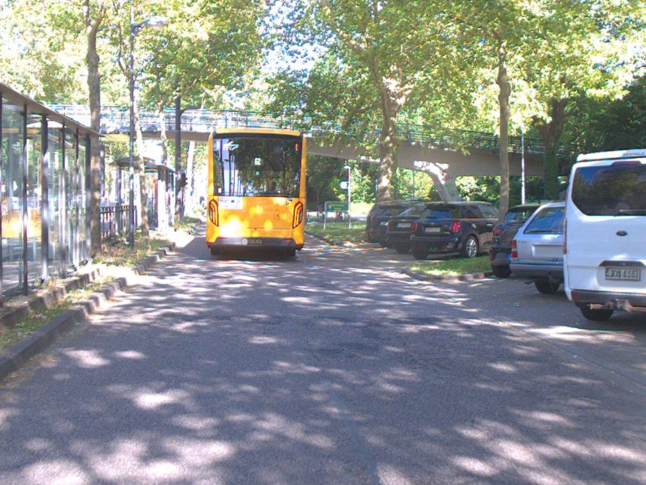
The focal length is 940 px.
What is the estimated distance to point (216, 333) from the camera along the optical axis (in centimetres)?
1107

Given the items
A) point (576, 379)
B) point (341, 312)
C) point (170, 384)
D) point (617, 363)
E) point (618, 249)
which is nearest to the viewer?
point (170, 384)

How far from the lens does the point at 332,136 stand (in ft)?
155

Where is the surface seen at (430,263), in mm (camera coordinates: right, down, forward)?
(2445, 446, 21629)

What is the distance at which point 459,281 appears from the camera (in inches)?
715

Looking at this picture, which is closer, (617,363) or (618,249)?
(617,363)

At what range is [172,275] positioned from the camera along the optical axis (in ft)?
63.9

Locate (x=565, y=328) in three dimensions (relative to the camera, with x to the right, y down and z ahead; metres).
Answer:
(2.96, 1.00, 11.76)

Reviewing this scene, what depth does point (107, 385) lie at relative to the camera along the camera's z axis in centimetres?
792

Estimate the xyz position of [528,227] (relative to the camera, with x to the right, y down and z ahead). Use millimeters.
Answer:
(3263, -229, 15191)

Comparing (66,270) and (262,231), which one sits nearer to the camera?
(66,270)

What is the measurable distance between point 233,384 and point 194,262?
15.6 metres

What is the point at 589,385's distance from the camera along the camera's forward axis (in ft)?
27.1

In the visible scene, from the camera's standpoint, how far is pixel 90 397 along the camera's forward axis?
7.34 m

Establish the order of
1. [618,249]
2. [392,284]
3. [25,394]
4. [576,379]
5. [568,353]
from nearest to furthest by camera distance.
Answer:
[25,394] < [576,379] < [568,353] < [618,249] < [392,284]

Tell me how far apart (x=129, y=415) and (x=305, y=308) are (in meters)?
7.02

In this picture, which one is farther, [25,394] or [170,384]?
[170,384]

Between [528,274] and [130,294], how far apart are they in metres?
6.46

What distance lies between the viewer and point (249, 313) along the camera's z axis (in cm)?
1313

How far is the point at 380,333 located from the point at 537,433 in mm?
4834

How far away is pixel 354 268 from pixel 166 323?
36.6ft

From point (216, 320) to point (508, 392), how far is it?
16.9ft

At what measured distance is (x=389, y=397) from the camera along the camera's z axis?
25.0ft
